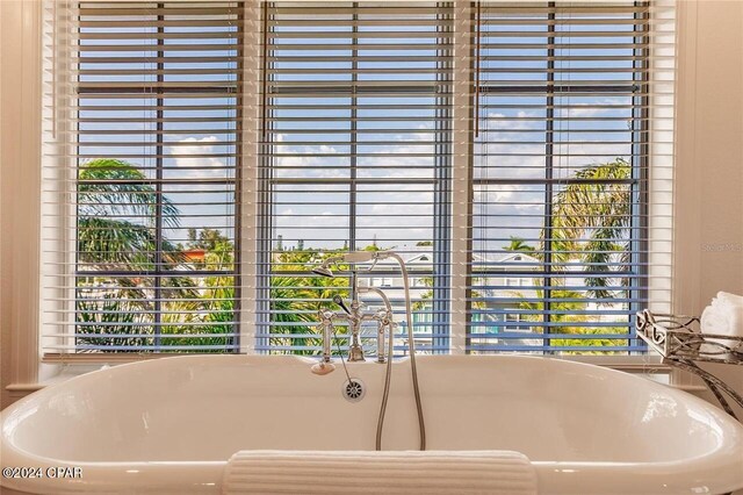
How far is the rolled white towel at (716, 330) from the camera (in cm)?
126.5
